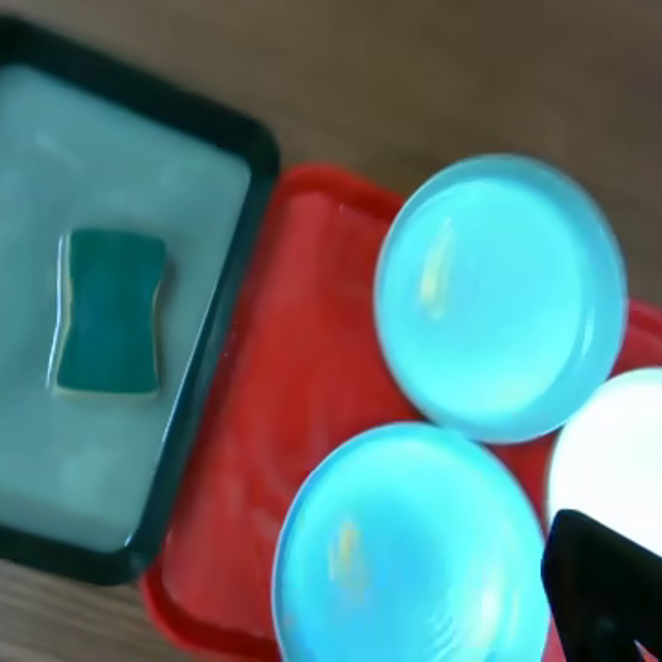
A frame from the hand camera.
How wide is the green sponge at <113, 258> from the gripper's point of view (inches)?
Best guess: 1.9 in.
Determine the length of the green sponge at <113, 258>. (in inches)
Best guess, 3.5 in.
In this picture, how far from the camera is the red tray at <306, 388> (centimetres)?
Estimated at 37.7 cm.
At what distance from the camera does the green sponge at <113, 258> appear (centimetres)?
I'd estimate 32.8 cm.
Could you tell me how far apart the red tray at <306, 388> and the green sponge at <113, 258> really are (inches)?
The distance is about 5.6 in.
